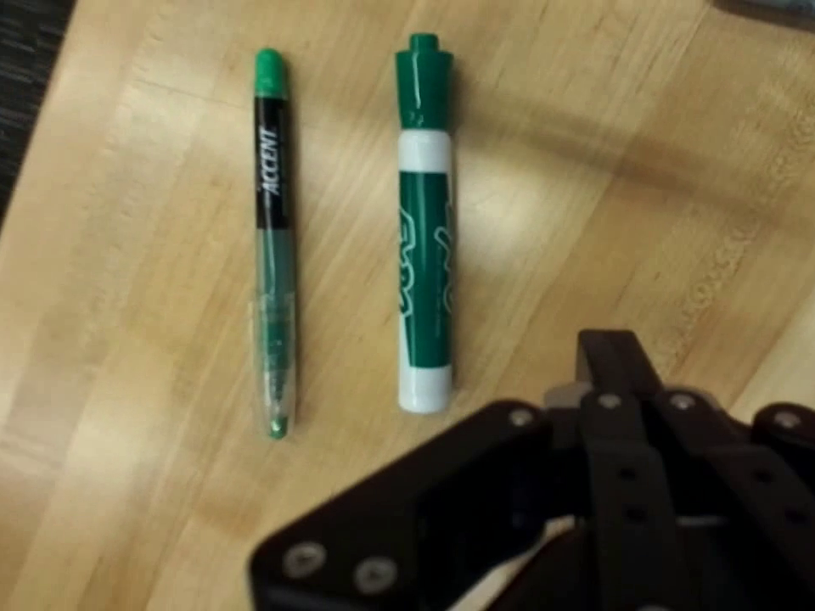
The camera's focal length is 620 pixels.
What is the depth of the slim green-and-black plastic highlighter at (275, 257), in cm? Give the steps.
Actual span ≈ 13.5 cm
Endpoints: (274, 51), (276, 439)
Span in the image = √((276 − 274)² + (439 − 51)²) = 388 px
Depth = focal length × actual span / span in the image = 620 × 13.5 / 388 = 21.6 cm
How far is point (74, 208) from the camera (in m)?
0.228
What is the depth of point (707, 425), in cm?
11.8
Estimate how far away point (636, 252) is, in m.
0.215
